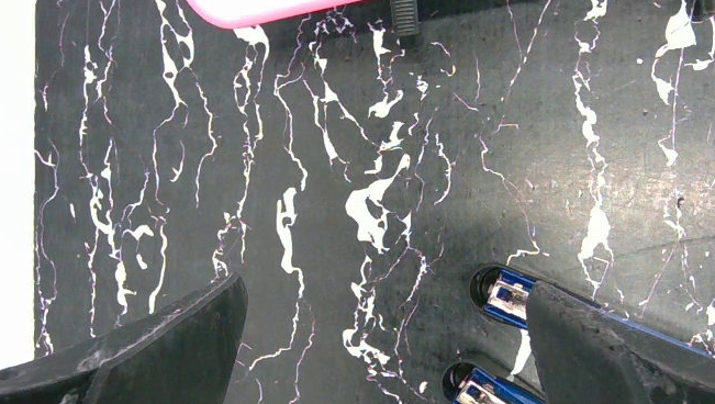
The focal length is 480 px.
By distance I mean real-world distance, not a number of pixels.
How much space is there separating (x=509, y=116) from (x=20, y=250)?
36.0 cm

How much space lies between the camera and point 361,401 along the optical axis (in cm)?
27.6

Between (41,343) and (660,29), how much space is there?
1.472 feet

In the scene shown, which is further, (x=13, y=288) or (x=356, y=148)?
(x=13, y=288)

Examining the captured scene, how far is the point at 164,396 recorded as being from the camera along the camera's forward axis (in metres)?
0.10

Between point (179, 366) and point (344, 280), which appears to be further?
point (344, 280)

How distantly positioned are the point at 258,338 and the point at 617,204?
0.734ft

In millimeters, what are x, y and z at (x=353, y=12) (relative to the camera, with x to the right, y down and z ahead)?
(-2, -112, 290)

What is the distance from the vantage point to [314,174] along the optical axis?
29.2 centimetres

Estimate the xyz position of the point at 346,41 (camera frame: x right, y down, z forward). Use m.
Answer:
(-0.006, -0.096, 0.290)

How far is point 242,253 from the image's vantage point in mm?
306

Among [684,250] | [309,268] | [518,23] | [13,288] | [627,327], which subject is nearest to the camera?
[627,327]

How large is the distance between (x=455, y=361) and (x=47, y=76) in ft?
1.14

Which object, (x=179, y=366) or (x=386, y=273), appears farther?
(x=386, y=273)

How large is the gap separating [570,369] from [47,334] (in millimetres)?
376

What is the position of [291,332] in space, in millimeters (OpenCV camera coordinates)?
(-40, 81, 293)

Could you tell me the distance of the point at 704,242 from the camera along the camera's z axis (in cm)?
22.3

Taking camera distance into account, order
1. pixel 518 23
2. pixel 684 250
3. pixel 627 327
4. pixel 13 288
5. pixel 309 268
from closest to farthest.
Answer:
pixel 627 327 → pixel 684 250 → pixel 518 23 → pixel 309 268 → pixel 13 288

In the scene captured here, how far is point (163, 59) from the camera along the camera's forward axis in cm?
33.2

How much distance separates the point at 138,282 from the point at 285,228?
11.6cm

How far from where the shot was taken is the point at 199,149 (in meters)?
0.32

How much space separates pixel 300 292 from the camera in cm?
29.2

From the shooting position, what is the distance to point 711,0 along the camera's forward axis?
229 millimetres
